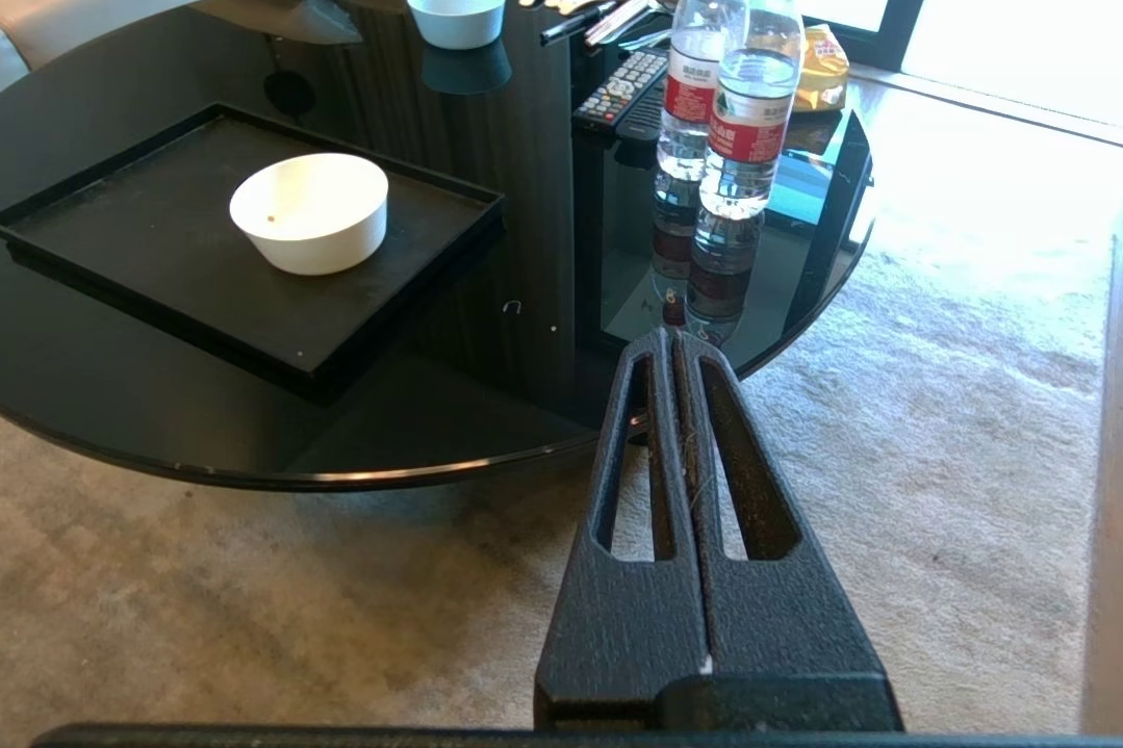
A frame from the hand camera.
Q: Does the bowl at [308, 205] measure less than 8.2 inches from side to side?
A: Yes.
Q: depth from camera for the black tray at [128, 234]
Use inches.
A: About 22.3 inches.
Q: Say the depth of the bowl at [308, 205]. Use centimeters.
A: About 56.4 centimeters.
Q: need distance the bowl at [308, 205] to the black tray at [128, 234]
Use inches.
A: About 6.2 inches.
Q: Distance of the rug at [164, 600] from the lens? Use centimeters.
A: About 80.3 centimeters.
